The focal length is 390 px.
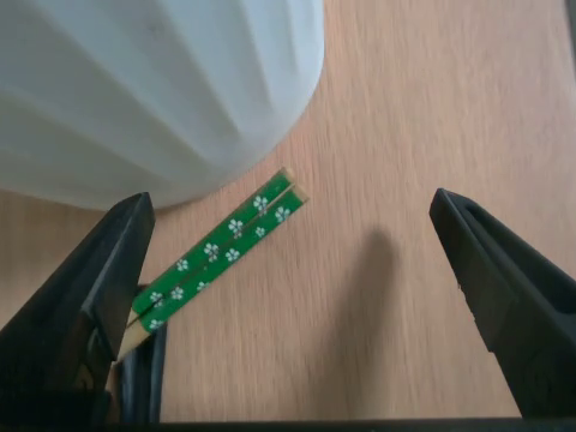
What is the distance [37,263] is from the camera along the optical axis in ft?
0.451

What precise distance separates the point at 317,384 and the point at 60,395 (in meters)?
0.101

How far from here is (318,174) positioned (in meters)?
0.154

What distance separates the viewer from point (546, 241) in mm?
151

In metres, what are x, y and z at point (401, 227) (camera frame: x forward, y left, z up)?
(0.153, -0.043, -0.004)

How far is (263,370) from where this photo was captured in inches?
5.69

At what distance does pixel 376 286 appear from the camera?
0.152 m

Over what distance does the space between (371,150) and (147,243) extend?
9.0 cm

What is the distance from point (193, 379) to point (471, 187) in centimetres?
12.7

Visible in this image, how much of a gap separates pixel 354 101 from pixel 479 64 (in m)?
0.051

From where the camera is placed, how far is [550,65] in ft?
0.518

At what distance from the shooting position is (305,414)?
0.469 feet

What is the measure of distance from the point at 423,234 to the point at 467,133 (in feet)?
0.140

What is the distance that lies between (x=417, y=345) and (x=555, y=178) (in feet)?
0.271

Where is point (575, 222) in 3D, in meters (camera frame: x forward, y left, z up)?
(0.152, -0.108, -0.003)

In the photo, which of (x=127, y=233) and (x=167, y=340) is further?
(x=167, y=340)

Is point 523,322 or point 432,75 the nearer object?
point 523,322

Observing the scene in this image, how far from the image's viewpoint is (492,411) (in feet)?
0.480

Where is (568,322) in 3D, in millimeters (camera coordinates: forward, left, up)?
(76, -53, -20)

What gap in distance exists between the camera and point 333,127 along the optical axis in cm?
15.5
